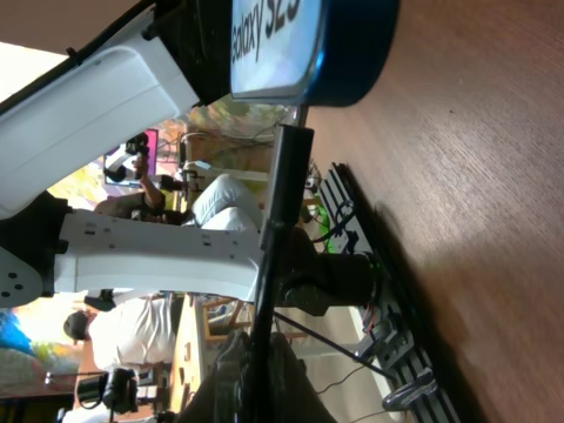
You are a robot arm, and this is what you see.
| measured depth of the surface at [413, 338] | 39.8 cm |
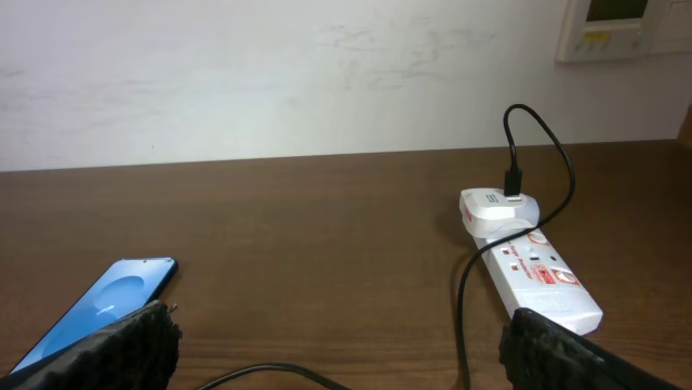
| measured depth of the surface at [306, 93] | 57.3 cm |
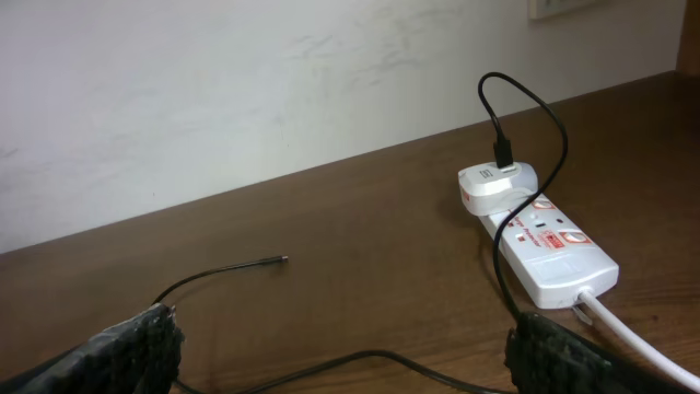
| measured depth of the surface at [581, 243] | 29.1 cm |
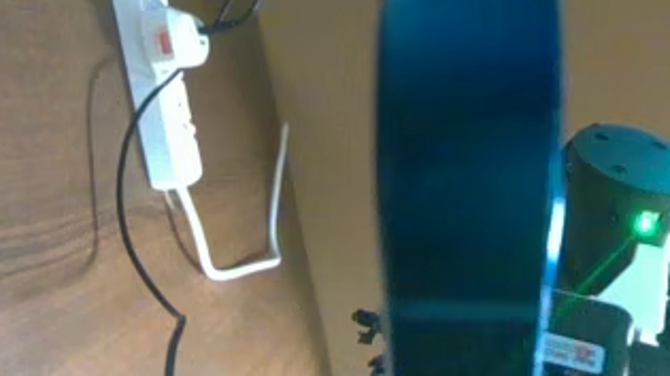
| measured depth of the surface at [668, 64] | 86.9 cm |
